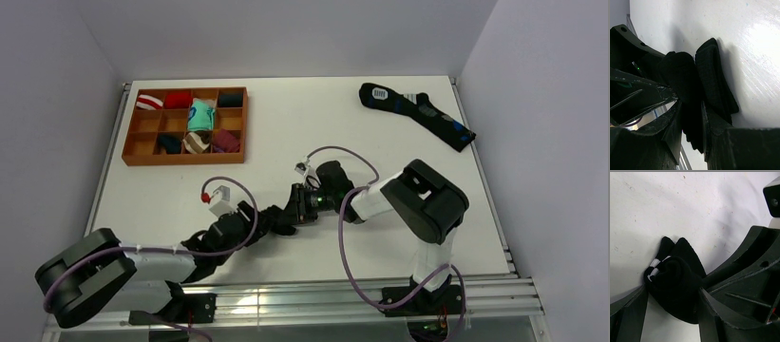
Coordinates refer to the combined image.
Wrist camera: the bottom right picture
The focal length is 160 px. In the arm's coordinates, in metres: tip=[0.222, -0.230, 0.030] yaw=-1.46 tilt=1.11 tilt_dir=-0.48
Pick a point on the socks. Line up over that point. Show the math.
Socks: pixel (679, 271)
Where the gripper would land: (671, 289)
Error right in the picture: about 0.005 m
Error up in the picture: about 0.017 m
Picture right, in the arm's axes = (cos(yaw), sin(yaw)) = (cos(-1.46), sin(-1.46)) = (0.111, -0.994)
Picture up, in the arm's axes = (-sin(yaw), cos(yaw)) = (0.994, 0.111)
Move = error right * picture right + error up * picture up = 0.005 * (0.111, -0.994) + 0.017 * (0.994, 0.111) = (0.017, -0.003) m
Goal = tip + move = (0.222, -0.230) + (0.017, -0.003) = (0.239, -0.233) m
Distance to move = sqrt(0.017^2 + (-0.003)^2) = 0.017 m
Lined up already (within 0.02 m)? 0.017 < 0.02, so yes
